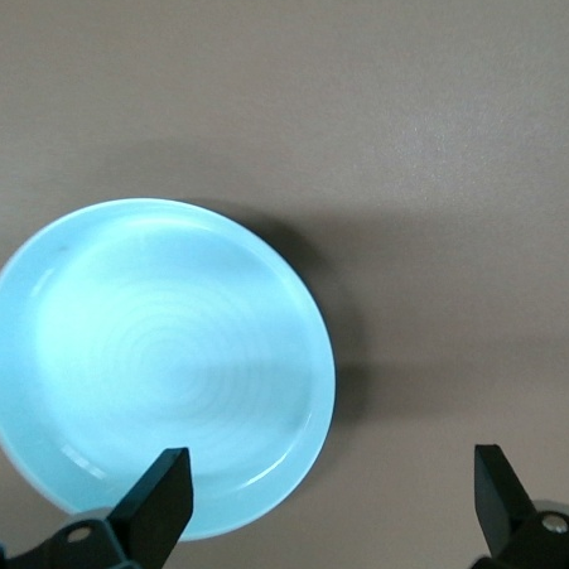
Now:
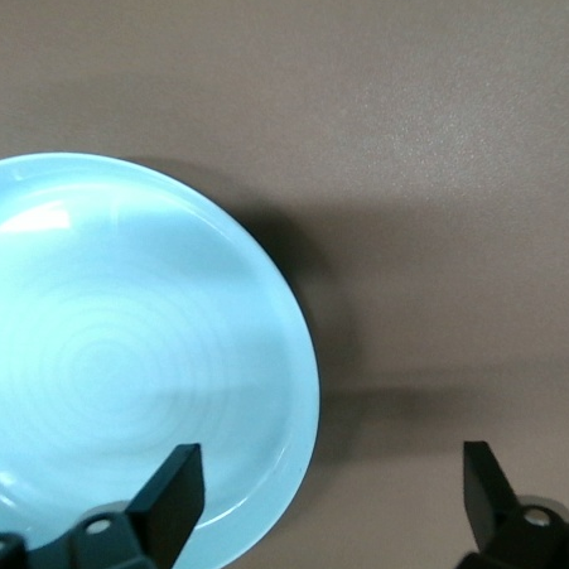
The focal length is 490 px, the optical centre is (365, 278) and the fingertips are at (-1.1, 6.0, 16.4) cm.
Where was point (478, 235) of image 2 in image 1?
[474, 235]
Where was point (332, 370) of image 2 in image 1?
[343, 352]
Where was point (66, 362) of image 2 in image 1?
[129, 347]
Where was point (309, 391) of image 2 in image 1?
[327, 370]
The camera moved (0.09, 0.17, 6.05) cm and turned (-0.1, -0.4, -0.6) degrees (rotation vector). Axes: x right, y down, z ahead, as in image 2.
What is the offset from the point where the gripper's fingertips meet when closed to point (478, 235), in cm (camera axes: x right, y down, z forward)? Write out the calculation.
Same point in image 1: (474, 235)
Lens distortion: small
Without the rotation = (474, 235) rotated by (0.1, 0.4, 0.6) degrees = (478, 235)
Parallax in x = 478 - 478 = 0 px, too small to triangulate
Depth ≈ 19.4 cm
Right of the camera = (x - centre x) · depth / focal length = (478 - 365) · 19.4 / 490 = 4.5 cm
Down from the camera = (y - centre y) · depth / focal length = (235 - 278) · 19.4 / 490 = -1.7 cm
Offset = (right, down, depth) - fingertips = (4.5, -1.7, 19.4) - (-1.1, 6.0, 16.4) = (5.6, -7.7, 3.0) cm
Would closing now pinch that exact spot? no
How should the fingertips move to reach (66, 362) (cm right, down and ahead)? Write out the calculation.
Same point in image 1: (129, 347)
Lens distortion: small
Without the rotation = (129, 347) rotated by (0.1, 0.4, 0.6) degrees = (133, 343)
Parallax in x = 133 - 66 = 67 px
Pixels from centre = 133 - 365 = -232 px
Depth = (focal length · move right - pixels from centre · move ahead) / parallax = (490 · 0.09 - (-232) · 6.05) / 67 = (44.1 - (-1403.6)) / 67 = 1447.7 / 67 = 21.6 cm
Right of the camera ≈ -13.4 cm
Down from the camera ≈ 3.7 cm
Offset = (right, down, depth) - fingertips = (-13.4, 3.7, 21.6) - (-1.1, 6.0, 16.4) = (-12.3, -2.3, 5.2) cm
Would closing now pinch that exact spot? no
